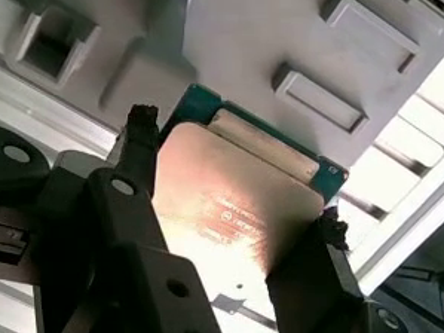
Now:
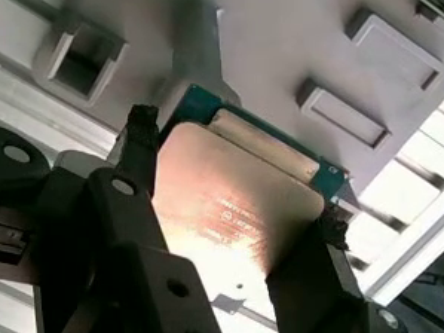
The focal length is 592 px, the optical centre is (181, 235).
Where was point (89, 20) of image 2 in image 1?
[60, 2]
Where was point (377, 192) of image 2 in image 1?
[356, 179]
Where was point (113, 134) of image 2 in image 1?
[88, 121]
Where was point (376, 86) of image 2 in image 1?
[352, 70]
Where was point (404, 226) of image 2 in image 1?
[384, 214]
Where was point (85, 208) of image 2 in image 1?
on the gripper
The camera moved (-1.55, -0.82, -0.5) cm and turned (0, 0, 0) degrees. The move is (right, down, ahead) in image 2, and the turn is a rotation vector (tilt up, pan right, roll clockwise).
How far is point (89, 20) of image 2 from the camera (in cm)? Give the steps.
In image 1: (60, 2)
Lens distortion: small
Without the rotation = (60, 2) rotated by (0, 0, 0) degrees = (60, 2)
Disparity in x = 60 − 89 = -29 px
Pixels from centre = 60 − 181 = -121 px
Depth = (focal length × move right − pixels from centre × move ahead) / disparity = (592 × (-1.55) − (-121) × (-0.5)) / (-29) = (-917.6 − 60.5) / (-29) = -978.1 / (-29) = 33.7 cm
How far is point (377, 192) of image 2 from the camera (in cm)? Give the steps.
In image 1: (356, 179)
Lens distortion: small
Without the rotation = (356, 179) rotated by (0, 0, 0) degrees = (356, 179)
Disparity in x = 356 − 377 = -21 px
Pixels from centre = 356 − 181 = 175 px
Depth = (focal length × move right − pixels from centre × move ahead) / disparity = (592 × (-1.55) − 175 × (-0.5)) / (-21) = (-917.6 − (-87.5)) / (-21) = -830.1 / (-21) = 39.5 cm
